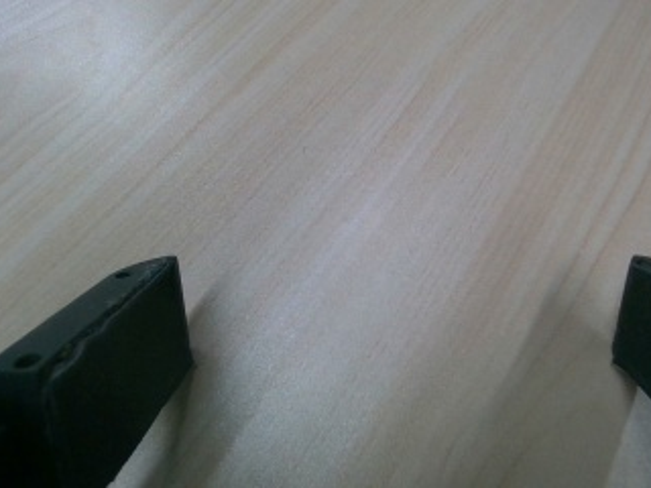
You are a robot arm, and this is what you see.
> Estimate depth: the point at (310, 371). (in inches) Just the number.
3.8
> need distance the point at (359, 344) to the point at (426, 391)
(in inches) Just the number.
0.7
> What is the distance between the camera and the point at (171, 47) in inches? Just the number.
5.7
